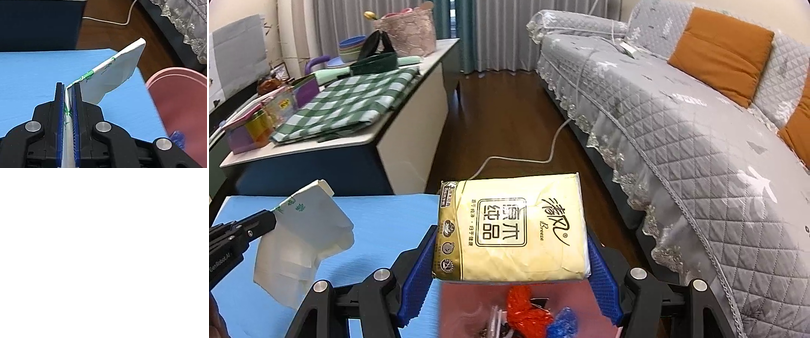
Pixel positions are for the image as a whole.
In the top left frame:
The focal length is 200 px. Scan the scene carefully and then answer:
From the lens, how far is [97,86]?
14.5 cm

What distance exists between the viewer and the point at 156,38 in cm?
92.4

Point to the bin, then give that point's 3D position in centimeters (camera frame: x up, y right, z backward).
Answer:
(192, 115), at (-9.1, 23.1, -46.6)

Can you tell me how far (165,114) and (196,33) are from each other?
0.349 meters

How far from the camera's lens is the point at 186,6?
678 mm

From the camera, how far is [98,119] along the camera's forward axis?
0.087m

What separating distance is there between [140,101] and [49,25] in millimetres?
171

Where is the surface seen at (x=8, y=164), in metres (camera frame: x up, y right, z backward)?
(-0.028, -0.029, -0.055)

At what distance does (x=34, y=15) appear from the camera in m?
0.234

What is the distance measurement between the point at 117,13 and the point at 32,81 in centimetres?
82.5

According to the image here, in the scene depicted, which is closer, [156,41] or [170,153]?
[170,153]

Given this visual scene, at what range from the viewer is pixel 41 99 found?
0.801 feet

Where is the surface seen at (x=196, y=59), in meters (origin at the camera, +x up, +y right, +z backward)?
(0.074, 0.361, -0.688)

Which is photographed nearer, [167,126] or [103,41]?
[167,126]

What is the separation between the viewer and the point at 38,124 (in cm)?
7.7

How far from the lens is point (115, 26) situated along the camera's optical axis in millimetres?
894

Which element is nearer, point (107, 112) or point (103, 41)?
point (107, 112)

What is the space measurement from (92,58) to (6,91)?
14.2cm

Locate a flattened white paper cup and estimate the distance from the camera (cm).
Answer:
(113,71), 14.6 cm
